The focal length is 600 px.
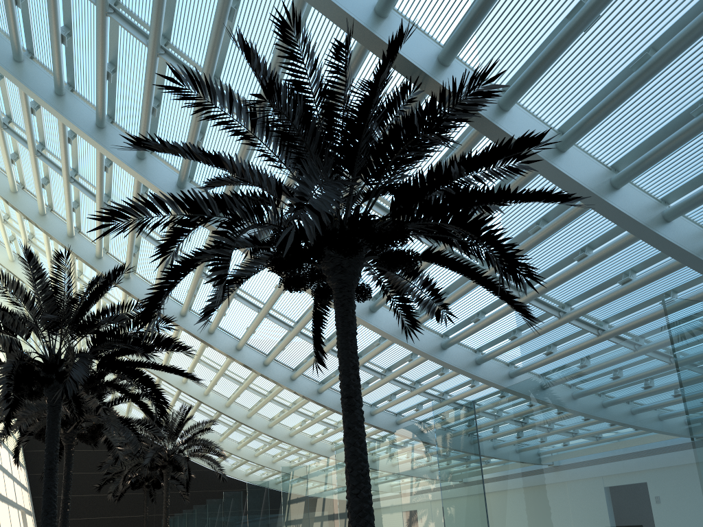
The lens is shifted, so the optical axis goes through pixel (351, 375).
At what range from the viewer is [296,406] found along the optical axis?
20.9 m

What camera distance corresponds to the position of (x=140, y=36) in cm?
959

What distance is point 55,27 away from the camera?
1033 centimetres

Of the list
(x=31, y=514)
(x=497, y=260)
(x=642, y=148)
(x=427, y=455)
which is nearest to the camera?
(x=497, y=260)

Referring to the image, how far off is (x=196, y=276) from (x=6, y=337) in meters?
5.25

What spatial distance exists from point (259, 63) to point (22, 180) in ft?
45.6

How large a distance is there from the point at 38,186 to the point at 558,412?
1553 centimetres

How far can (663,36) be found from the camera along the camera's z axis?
6.64 metres

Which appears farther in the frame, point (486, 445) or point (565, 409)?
point (486, 445)

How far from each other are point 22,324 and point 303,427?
13.1 m

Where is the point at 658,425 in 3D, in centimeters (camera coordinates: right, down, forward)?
(218, 36, 426)

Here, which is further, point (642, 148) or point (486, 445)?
point (642, 148)

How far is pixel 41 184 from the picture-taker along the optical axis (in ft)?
51.8

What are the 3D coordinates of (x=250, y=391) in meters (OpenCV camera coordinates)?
(-3.60, 0.60, 21.43)

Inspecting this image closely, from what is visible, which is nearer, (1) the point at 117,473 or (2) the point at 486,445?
(2) the point at 486,445

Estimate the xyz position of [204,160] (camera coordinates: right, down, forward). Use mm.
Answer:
(-1544, -2254, 6304)

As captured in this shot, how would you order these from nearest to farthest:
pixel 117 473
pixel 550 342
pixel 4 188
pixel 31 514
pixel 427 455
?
pixel 427 455 < pixel 550 342 < pixel 4 188 < pixel 31 514 < pixel 117 473

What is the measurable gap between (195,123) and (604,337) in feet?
28.2

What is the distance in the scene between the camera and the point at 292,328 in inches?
629

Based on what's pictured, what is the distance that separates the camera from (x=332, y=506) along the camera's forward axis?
1009cm

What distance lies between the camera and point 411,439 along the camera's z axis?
762 cm

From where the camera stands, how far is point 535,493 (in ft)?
17.8

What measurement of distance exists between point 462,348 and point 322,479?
5.26m
